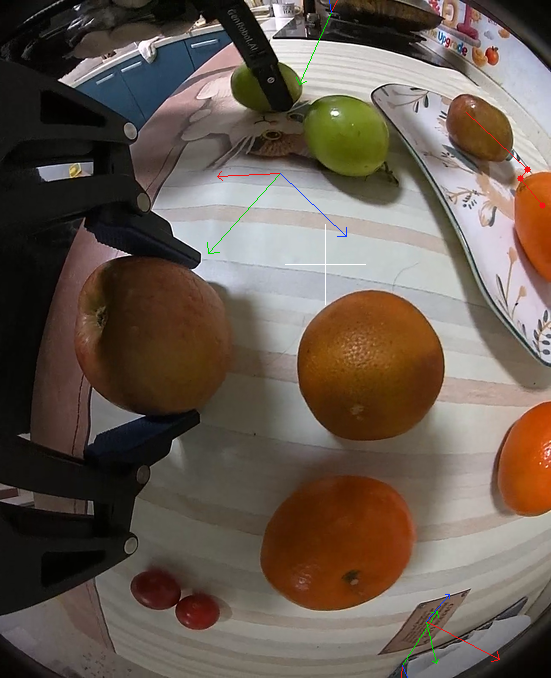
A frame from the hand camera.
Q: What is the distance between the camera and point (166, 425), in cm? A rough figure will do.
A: 9 cm.
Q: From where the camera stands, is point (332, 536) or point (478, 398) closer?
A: Point (332, 536) is nearer the lens.
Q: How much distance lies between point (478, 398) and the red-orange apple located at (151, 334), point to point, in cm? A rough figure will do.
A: Roughly 16 cm.
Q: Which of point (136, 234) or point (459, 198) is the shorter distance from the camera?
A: The closer one is point (136, 234).
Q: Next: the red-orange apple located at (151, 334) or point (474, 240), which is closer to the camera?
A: The red-orange apple located at (151, 334) sits closer.
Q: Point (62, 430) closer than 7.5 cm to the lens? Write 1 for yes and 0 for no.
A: 0
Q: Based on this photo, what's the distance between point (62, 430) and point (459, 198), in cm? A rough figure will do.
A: Roughly 31 cm in a straight line.
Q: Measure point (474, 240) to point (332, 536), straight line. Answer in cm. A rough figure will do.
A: About 17 cm apart.
